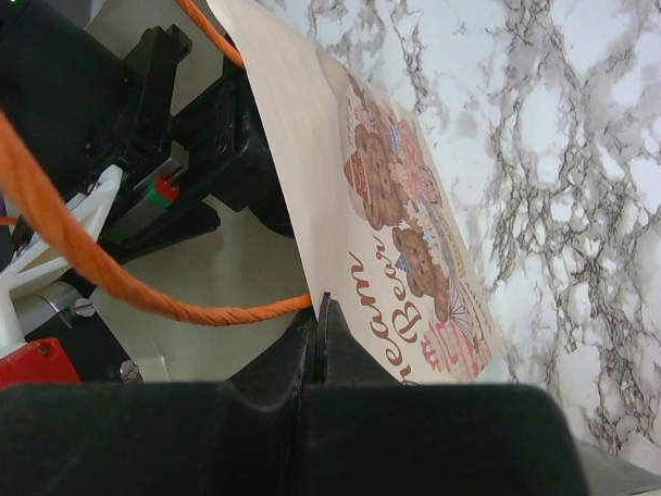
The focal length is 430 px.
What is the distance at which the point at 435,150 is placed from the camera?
432 mm

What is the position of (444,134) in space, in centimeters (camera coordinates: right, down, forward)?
(11.6, -11.6, 43.5)

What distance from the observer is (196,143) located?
0.492 feet

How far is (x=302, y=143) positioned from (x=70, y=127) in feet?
0.238

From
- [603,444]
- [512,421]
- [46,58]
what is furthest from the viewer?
[603,444]

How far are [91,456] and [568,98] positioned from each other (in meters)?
0.515

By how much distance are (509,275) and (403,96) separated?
0.211m

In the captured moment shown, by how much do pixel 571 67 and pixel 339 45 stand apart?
0.247 meters

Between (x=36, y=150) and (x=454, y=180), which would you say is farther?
(x=454, y=180)

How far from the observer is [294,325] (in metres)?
0.116

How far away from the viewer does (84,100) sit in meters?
0.133

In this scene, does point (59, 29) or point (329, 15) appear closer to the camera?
point (59, 29)

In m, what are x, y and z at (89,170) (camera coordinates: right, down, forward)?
(-0.074, -0.024, 0.133)

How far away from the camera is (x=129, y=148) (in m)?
0.123

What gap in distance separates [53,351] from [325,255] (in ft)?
0.266

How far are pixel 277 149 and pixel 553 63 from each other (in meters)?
0.436

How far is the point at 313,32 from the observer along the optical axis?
0.461m

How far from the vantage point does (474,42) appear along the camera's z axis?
45.3 cm

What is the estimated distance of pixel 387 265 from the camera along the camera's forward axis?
0.195 m

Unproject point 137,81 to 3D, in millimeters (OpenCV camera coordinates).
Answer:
(-66, -57, 147)

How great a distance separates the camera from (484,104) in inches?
17.29

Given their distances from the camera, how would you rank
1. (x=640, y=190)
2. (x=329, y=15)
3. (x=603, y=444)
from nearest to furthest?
(x=603, y=444) < (x=640, y=190) < (x=329, y=15)

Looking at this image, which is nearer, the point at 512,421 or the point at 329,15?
the point at 512,421
